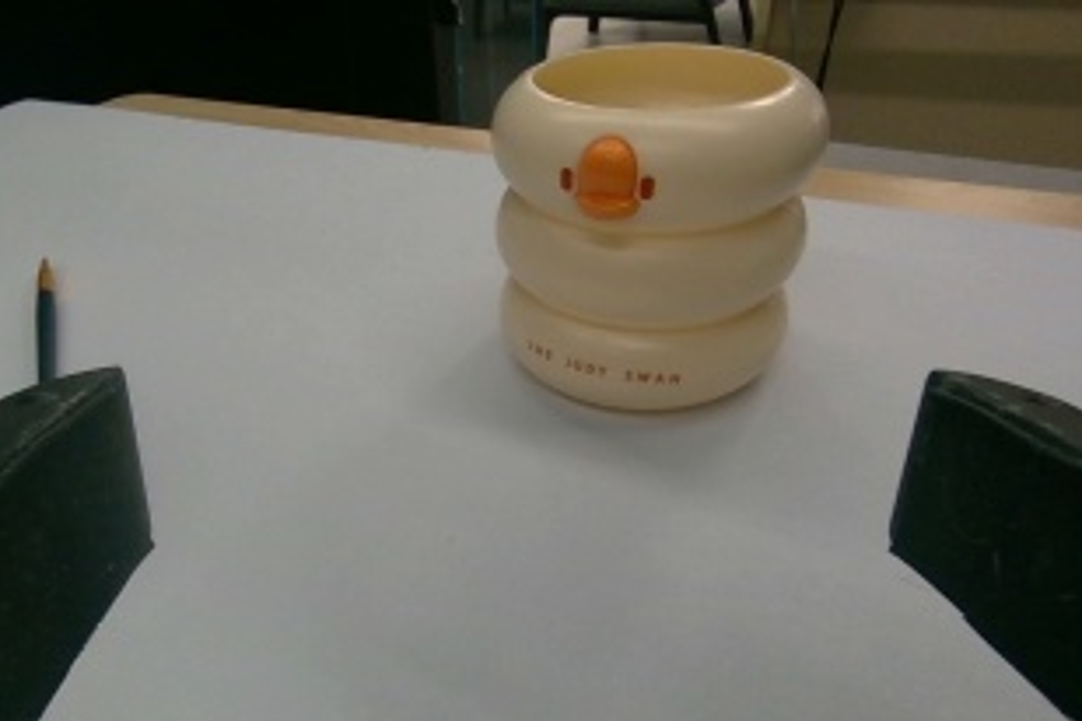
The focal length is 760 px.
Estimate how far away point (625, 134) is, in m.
0.204
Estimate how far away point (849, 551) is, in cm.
20.0
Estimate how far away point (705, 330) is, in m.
0.239
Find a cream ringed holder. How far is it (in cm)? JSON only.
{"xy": [656, 218], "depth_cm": 21.1}
